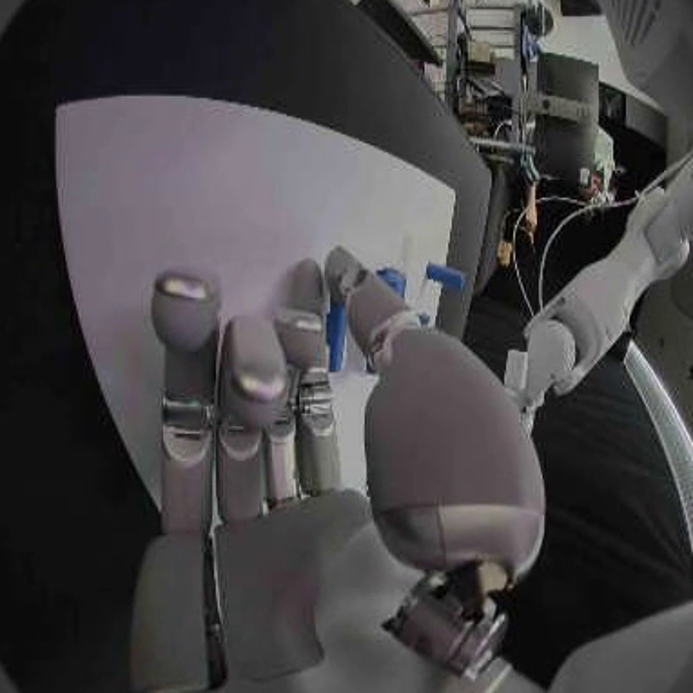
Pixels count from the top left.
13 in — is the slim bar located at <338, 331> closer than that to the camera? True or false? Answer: true
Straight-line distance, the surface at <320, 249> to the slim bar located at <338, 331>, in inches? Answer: 1.6 in
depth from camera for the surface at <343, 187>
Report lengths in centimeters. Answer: 13.4 cm
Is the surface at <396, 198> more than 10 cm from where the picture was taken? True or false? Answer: true
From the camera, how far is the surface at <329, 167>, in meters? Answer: 0.121 m
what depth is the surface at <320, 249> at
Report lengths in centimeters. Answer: 13.4 cm
